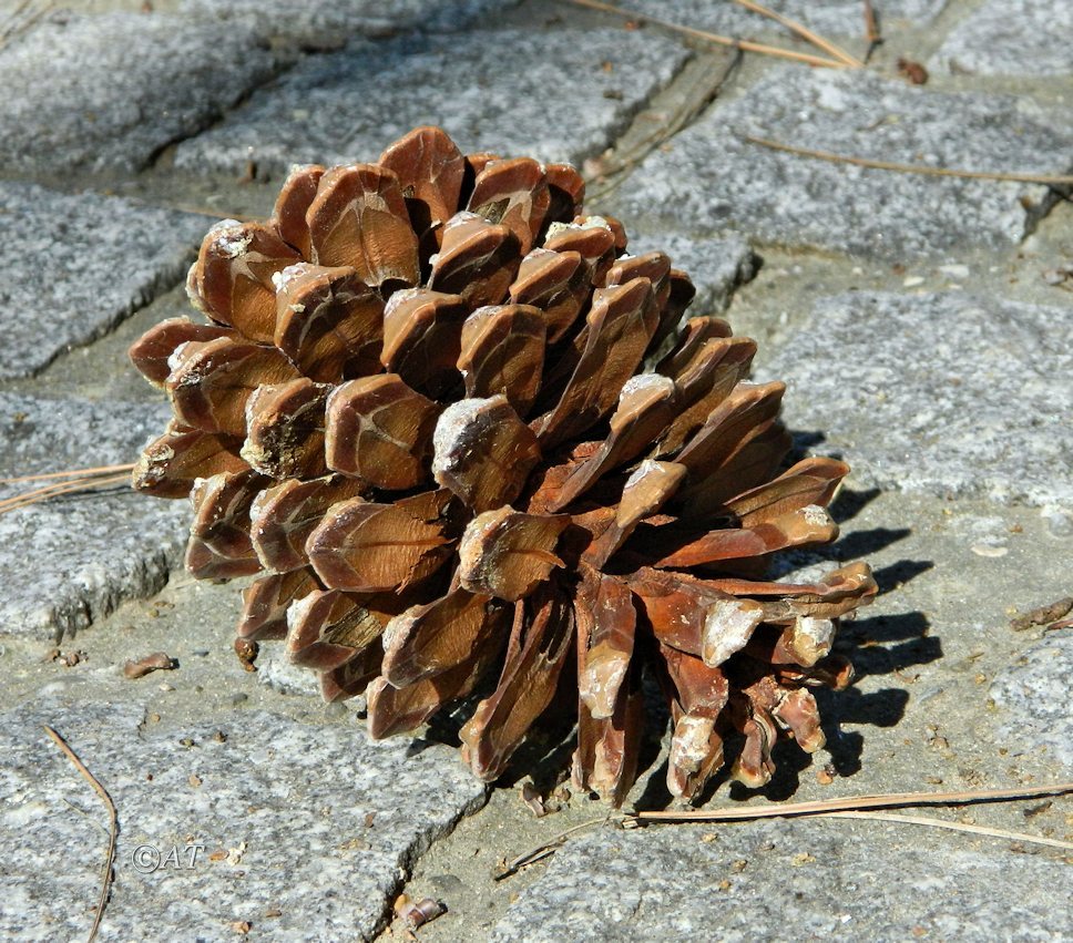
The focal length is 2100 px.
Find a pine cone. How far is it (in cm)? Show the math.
Pixel: (497, 465)
Opposite edges: (203, 249), (818, 720)
Size in pixels = √((818 - 203)² + (720 - 249)²) = 775 px
True size ≈ 11.5 cm
Depth = focal length × true size / size in pixels = 2100 × 11.5 / 775 = 31.2 cm
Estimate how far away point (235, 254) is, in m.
0.32
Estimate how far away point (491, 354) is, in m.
0.30
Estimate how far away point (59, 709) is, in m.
0.34
